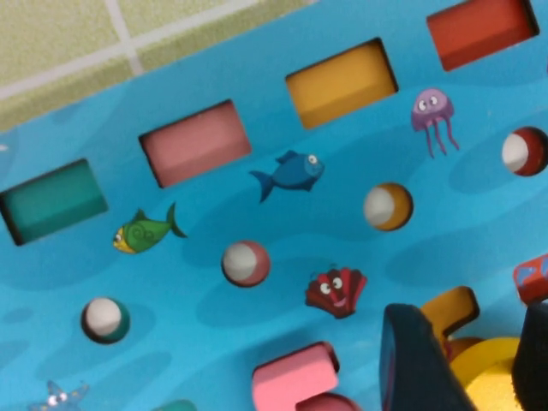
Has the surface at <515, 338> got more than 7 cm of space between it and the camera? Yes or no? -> Yes.
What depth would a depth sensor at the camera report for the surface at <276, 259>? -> The surface at <276, 259> sits about 13.4 cm away.
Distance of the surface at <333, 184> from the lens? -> Roughly 13.2 cm from the viewpoint.
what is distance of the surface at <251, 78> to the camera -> The camera is 12.9 cm from the surface at <251, 78>.
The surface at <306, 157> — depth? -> 13.1 cm from the camera.
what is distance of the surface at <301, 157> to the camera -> Somewhere near 13.1 cm.
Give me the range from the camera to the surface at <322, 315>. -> The depth is 13.5 cm.
